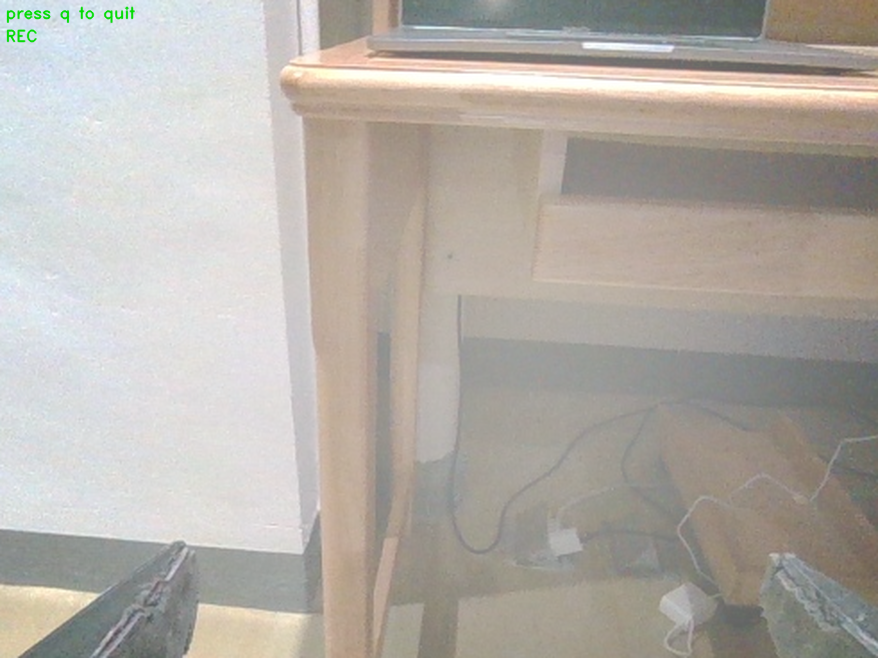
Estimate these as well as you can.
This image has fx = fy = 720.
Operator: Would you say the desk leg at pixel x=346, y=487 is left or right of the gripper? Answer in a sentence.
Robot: Compared with the jaws, the desk leg at pixel x=346, y=487 is off to the left.
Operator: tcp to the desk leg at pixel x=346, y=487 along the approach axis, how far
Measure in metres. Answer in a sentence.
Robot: The gripper's remaining advance to be level with the desk leg at pixel x=346, y=487 is 0.359 m.
